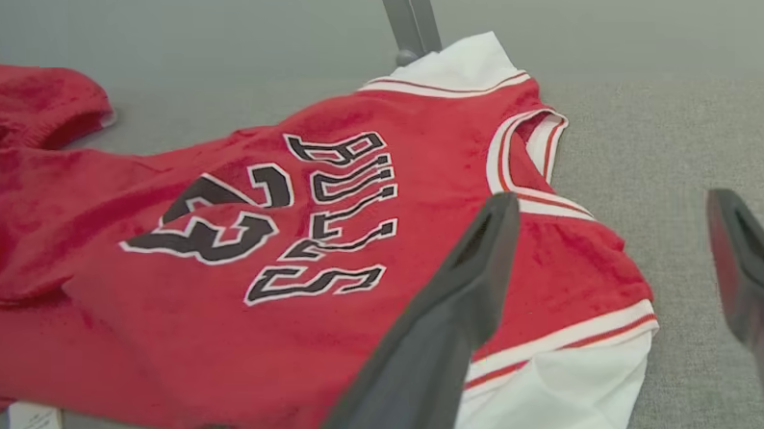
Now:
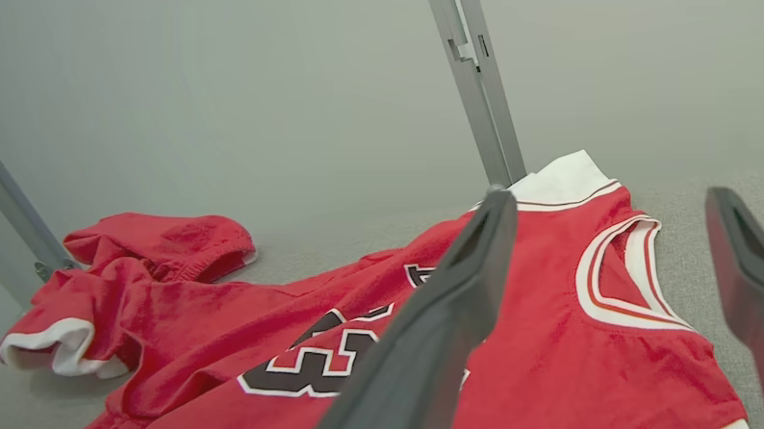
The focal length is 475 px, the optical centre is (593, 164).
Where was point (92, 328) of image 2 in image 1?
out of view
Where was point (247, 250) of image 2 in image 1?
[104, 111]
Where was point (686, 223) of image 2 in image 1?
[590, 128]
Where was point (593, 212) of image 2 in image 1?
[498, 101]
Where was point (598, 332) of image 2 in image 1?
hidden
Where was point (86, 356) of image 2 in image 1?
out of view
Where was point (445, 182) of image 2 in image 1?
[351, 41]
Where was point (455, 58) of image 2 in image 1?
out of view
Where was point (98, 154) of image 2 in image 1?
out of view
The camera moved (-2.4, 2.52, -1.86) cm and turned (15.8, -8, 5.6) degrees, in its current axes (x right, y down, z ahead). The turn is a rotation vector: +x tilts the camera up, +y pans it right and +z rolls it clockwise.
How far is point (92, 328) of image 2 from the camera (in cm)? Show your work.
In image 1: out of view, so can't triangulate
Depth by eye ≈ 32.8 cm
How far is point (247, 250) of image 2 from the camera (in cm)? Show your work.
In image 1: (104, 111)
Lens distortion: too large to triangulate
Depth by eye ≈ 47.7 cm
